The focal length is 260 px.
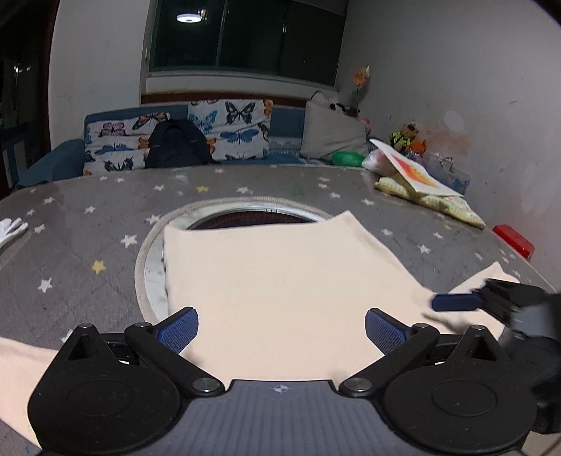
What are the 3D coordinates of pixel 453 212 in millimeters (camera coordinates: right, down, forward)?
(436, -85, 556)

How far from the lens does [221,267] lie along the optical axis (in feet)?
0.947

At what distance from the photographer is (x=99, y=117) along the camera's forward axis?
55.09 inches

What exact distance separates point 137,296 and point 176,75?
2.637m

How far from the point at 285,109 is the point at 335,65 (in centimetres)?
151.8

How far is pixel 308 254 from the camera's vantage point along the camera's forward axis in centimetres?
33.7

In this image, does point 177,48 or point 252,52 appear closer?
point 177,48

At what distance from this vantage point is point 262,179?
54.7cm

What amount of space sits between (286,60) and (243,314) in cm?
316.7

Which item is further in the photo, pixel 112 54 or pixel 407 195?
pixel 112 54

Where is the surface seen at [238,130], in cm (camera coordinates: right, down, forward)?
(-32.1, -84.2, 175.8)

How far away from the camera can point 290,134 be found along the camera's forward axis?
2.065m

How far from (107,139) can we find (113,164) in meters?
0.284

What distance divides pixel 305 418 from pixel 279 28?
10.948 feet

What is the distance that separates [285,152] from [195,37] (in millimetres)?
1721

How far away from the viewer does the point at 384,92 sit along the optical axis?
216.1 centimetres

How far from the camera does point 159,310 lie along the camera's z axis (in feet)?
0.760

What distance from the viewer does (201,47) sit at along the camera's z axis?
2080 mm

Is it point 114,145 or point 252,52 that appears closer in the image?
point 114,145

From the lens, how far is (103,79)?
53.55 inches

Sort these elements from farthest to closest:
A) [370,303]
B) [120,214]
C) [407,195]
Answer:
[407,195] > [120,214] > [370,303]

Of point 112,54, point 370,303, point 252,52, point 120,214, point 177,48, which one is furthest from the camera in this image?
point 252,52

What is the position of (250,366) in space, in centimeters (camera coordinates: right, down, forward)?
(-2.6, 9.7, 19.3)
